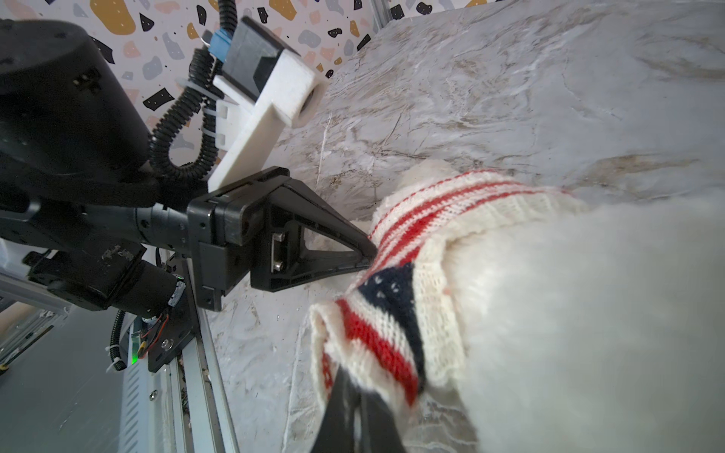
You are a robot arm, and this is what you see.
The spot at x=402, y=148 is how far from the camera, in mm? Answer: 352
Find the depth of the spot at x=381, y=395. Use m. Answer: 0.070
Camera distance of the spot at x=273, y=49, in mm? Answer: 126
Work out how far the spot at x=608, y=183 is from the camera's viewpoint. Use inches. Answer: 8.2
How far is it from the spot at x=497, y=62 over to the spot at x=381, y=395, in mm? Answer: 444
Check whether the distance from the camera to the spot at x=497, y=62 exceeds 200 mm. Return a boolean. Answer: True
